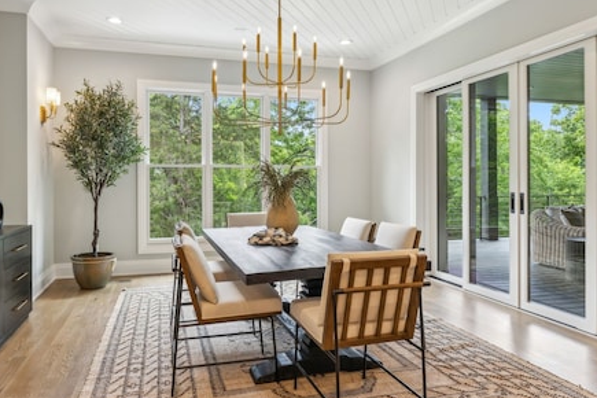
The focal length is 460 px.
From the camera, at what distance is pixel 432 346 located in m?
3.25

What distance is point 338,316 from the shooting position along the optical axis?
208 cm

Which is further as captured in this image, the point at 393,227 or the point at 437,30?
the point at 437,30

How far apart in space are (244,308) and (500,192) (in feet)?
9.52

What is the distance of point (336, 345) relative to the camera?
2.04m

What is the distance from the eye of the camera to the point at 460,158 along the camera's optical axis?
500cm

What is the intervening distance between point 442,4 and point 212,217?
3.58m

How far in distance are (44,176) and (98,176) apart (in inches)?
23.0

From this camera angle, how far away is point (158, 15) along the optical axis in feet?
14.9

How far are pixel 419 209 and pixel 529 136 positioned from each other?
1.66 metres

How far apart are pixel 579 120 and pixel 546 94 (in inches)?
15.4

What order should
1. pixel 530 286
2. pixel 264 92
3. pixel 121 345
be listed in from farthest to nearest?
pixel 264 92, pixel 530 286, pixel 121 345

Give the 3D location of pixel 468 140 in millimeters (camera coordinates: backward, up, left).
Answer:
(-4758, 605, -1745)

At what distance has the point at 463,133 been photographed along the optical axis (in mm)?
4836

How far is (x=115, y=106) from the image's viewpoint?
4739 mm

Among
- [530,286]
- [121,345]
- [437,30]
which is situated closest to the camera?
[121,345]

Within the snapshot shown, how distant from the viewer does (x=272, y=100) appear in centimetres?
612

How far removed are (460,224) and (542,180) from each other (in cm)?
121

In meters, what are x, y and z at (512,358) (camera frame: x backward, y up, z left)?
(-3.03, -1.02, -1.37)

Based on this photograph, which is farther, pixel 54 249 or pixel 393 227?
pixel 54 249

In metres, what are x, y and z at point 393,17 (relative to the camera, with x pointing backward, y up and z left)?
(-4.70, 1.88, -0.97)

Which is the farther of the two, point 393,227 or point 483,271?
point 483,271

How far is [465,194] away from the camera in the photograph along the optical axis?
15.7 ft
